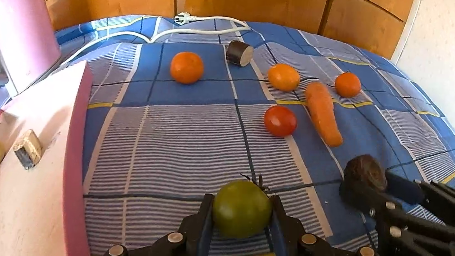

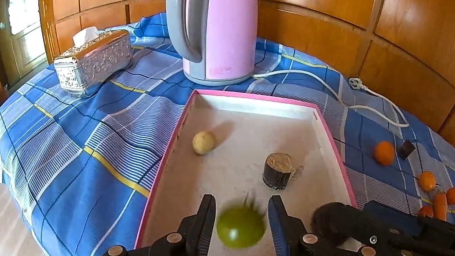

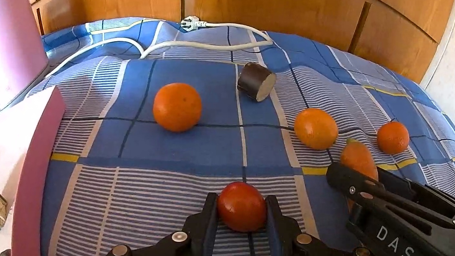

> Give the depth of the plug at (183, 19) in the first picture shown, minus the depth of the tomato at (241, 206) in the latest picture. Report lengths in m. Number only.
0.263
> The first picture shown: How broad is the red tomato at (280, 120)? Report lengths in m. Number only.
0.031
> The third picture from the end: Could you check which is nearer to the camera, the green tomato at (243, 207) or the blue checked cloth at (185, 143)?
green tomato
